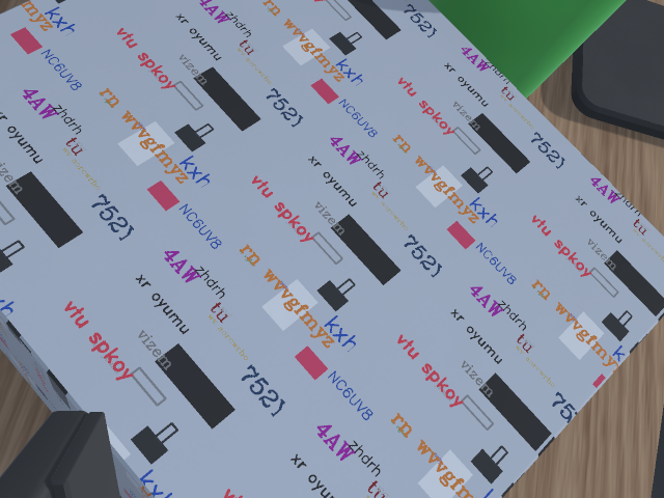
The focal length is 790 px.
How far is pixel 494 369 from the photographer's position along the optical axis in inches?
7.97

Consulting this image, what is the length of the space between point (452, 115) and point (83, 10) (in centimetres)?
10.8

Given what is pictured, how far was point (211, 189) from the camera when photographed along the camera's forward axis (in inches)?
8.11

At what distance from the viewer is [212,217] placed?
203mm

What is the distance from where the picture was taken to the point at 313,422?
18.7 cm

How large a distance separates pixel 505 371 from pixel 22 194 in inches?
5.06

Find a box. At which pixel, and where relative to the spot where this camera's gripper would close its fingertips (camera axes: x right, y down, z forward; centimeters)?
(283, 243), offset (-2.0, -3.4, 8.6)

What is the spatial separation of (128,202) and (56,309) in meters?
0.032

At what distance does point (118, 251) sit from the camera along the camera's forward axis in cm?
19.4

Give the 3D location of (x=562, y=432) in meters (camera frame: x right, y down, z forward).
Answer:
(0.086, 0.069, 0.291)

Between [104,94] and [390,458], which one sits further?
[104,94]

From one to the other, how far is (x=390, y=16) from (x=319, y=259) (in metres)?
0.087

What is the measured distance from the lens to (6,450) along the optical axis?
9.82 inches

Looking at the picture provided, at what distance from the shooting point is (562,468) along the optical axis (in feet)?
0.935

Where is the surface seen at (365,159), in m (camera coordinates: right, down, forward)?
(0.009, -0.025, 0.220)

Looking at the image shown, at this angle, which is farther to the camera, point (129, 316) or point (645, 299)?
point (645, 299)

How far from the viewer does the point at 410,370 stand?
0.197m
